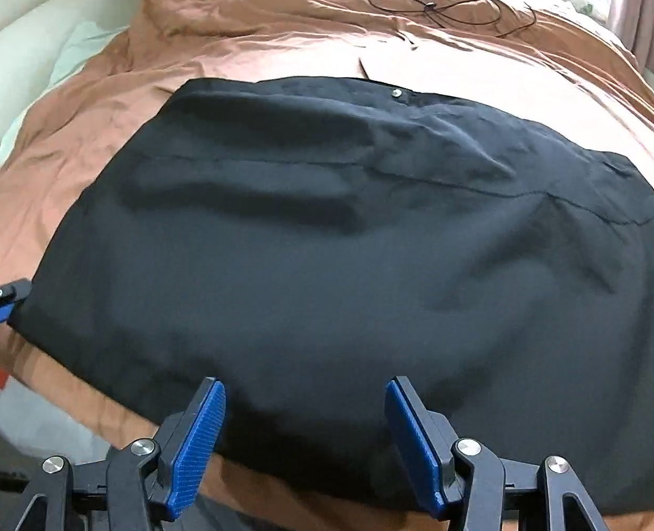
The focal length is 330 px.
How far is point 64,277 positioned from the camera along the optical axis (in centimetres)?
20.7

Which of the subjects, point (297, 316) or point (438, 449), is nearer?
point (438, 449)

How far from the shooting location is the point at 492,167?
0.778ft

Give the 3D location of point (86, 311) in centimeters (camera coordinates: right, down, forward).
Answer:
(-17.1, 2.8, 18.4)

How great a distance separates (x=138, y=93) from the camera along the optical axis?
501 millimetres

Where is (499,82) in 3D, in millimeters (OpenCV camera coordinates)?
(260, -279, 381)

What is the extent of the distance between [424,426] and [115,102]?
2.388 feet

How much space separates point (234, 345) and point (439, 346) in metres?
0.109

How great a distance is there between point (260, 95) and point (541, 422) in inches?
14.06

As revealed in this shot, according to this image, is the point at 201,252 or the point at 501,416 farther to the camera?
the point at 201,252

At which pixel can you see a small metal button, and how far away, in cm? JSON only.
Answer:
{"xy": [397, 92], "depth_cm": 31.5}

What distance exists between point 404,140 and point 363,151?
3.8cm

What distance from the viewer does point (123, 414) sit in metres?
0.151

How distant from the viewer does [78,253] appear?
0.221 metres

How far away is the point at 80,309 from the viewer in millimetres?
185

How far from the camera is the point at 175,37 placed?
0.649m

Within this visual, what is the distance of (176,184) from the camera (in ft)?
0.856

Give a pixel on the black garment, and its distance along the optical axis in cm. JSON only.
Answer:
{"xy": [352, 254], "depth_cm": 19.6}

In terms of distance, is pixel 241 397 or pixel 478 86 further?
pixel 478 86
